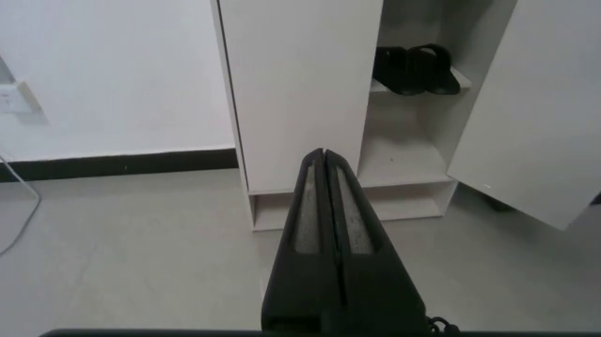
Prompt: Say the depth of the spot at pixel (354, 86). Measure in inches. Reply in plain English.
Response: From the viewpoint of this photo, the spot at pixel (354, 86) is 19.5 inches away.

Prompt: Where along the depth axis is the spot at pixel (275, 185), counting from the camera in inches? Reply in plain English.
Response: In camera coordinates, the spot at pixel (275, 185) has a depth of 24.0 inches.

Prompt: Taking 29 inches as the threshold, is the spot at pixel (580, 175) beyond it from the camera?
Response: No.

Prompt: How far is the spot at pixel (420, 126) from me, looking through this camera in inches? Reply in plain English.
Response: The z-distance from the camera to the spot at pixel (420, 126) is 30.7 inches.

